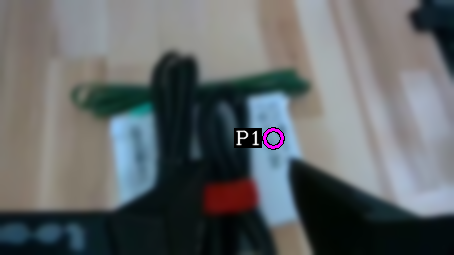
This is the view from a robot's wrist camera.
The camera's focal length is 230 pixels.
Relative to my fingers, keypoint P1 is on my right.
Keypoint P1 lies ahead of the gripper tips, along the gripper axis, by 45 millimeters.
